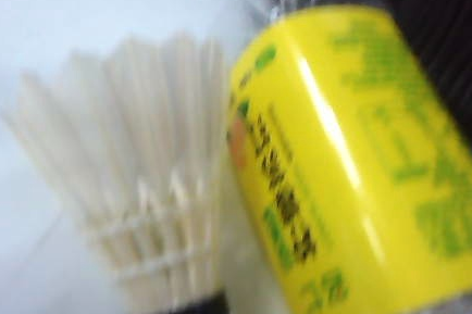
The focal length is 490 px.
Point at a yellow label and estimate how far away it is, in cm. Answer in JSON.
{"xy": [382, 220], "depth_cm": 11.6}
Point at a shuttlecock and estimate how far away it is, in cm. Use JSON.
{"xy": [123, 135], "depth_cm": 11.0}
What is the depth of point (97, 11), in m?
0.19
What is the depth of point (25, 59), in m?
0.17
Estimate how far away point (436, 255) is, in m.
0.11
